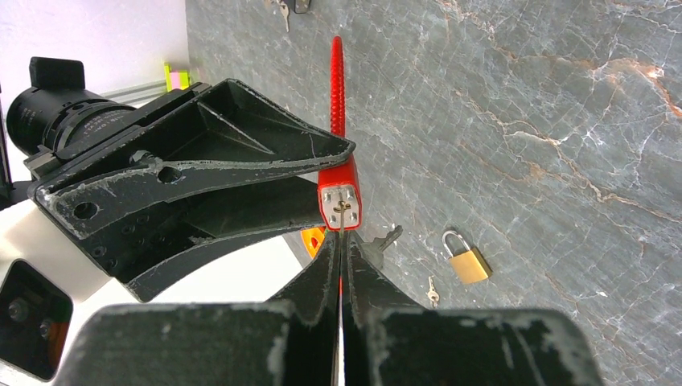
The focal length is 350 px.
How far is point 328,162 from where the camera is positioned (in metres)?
0.157

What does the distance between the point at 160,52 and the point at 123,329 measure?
0.902 meters

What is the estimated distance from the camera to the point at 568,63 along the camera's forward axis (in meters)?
0.218

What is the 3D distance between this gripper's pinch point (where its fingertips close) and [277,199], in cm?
5.9

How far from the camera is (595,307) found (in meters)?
0.270

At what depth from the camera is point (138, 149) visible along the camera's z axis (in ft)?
0.500

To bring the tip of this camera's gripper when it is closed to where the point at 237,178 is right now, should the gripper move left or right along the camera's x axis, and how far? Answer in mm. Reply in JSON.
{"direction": "left", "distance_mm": 46}

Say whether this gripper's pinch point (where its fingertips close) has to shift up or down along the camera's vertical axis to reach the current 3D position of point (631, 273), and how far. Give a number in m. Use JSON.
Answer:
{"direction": "down", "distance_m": 0.037}

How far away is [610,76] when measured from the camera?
0.669ft

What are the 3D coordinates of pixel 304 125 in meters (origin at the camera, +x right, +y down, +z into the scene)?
(-0.021, -0.034, 0.172)

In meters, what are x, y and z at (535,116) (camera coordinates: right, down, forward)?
(0.135, -0.056, 0.247)

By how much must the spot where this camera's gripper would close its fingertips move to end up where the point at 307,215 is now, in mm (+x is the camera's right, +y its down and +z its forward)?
(-19, -7, 36)

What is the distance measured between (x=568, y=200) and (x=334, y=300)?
0.793 feet

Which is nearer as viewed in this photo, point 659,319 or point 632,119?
point 632,119

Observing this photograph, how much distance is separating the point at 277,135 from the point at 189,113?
0.044 meters

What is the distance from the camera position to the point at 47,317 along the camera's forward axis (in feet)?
0.499

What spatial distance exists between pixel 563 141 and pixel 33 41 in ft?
2.707

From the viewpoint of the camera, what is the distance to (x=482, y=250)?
0.337 m

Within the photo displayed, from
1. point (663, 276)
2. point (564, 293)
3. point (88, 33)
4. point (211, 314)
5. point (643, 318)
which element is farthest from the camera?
point (88, 33)

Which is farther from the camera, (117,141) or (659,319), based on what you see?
(659,319)

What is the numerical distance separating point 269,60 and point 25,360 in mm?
447

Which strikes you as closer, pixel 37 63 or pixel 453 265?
pixel 37 63

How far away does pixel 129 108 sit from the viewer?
7.79 inches

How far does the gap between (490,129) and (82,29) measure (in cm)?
74.7

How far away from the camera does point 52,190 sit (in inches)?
5.11

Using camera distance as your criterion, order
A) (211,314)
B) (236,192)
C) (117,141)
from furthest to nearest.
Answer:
(236,192) → (117,141) → (211,314)

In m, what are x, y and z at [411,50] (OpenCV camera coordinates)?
(0.057, -0.127, 0.306)
